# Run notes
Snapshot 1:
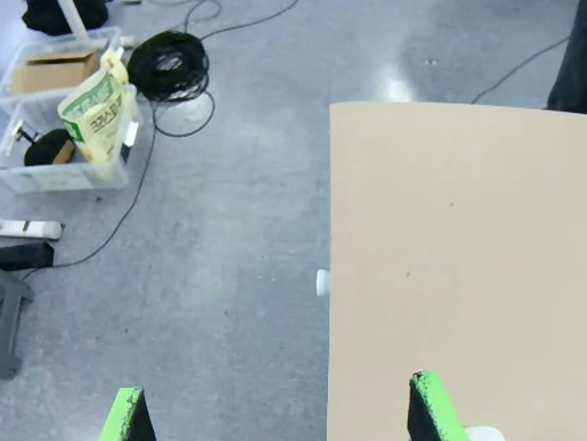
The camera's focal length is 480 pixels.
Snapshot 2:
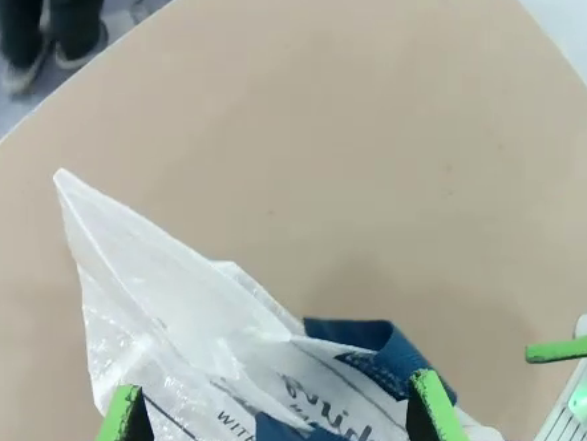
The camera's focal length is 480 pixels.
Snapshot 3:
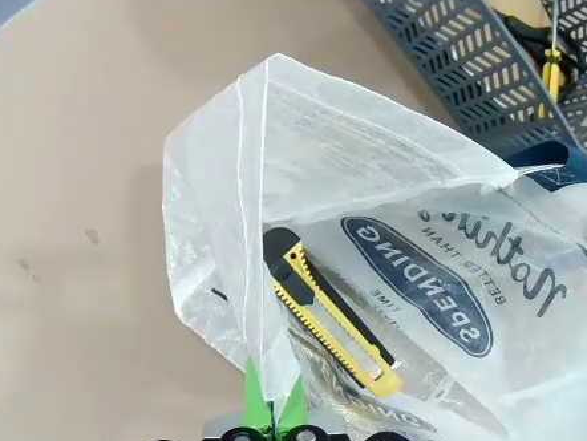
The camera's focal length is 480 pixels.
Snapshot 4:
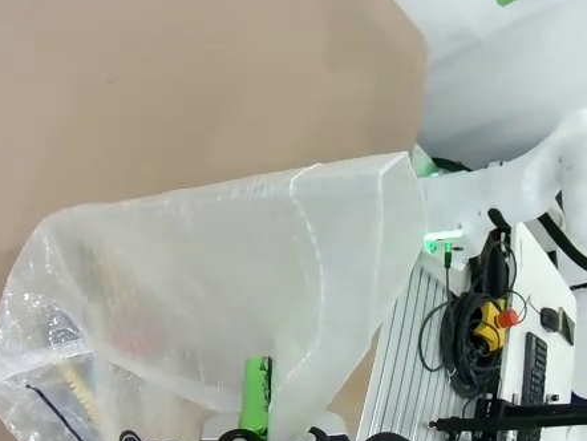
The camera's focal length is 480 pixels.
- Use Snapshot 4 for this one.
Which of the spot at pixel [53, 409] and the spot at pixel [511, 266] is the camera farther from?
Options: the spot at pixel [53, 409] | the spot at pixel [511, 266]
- the spot at pixel [511, 266]
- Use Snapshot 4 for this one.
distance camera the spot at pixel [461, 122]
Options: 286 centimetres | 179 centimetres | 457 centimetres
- 179 centimetres
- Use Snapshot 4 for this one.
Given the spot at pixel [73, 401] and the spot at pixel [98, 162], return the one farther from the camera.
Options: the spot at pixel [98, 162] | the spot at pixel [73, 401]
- the spot at pixel [98, 162]
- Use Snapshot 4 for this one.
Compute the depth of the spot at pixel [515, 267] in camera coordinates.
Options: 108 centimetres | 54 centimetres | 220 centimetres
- 108 centimetres
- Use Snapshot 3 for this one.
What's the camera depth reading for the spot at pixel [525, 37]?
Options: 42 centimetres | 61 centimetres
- 42 centimetres
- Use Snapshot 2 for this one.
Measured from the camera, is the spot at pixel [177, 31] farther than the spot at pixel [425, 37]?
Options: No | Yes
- No
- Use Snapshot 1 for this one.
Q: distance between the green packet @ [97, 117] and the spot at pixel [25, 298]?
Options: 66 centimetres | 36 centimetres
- 66 centimetres
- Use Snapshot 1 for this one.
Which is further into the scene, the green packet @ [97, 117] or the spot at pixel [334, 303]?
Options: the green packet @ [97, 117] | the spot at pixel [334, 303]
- the green packet @ [97, 117]
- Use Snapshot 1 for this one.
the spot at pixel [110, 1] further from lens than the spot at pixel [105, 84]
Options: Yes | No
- Yes
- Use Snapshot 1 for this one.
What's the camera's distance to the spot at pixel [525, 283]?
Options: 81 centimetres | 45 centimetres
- 45 centimetres
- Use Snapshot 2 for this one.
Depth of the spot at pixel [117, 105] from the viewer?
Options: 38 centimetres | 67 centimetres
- 38 centimetres
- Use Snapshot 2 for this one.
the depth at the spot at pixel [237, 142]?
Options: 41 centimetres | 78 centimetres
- 41 centimetres
